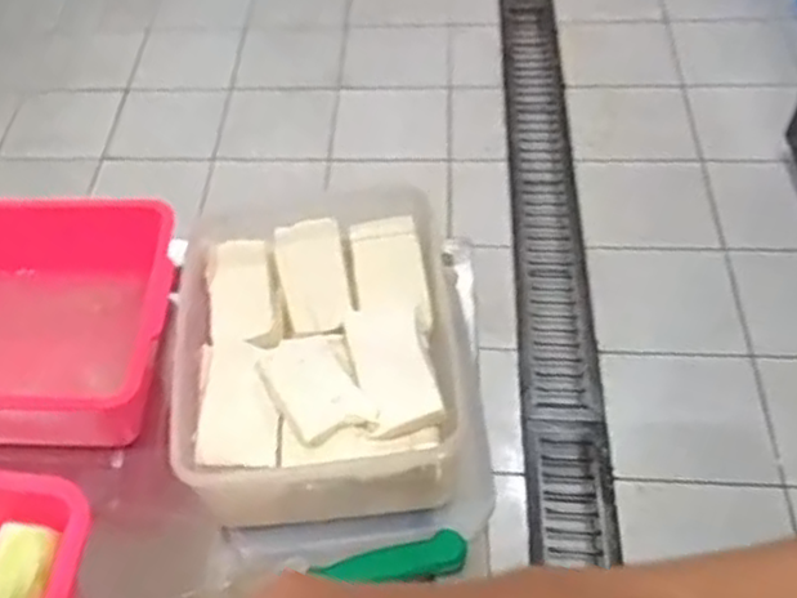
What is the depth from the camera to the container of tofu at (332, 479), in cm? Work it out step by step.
Edge pixels: (315, 193), (315, 522)
Physical size across the line of sight ≈ 27.1 cm
Size in the image = 522 − 193 = 329 px
Focal length ≈ 890 px
Distance = focal length × physical size / size in the image = 890 × 27.1 / 329 = 73.3 cm
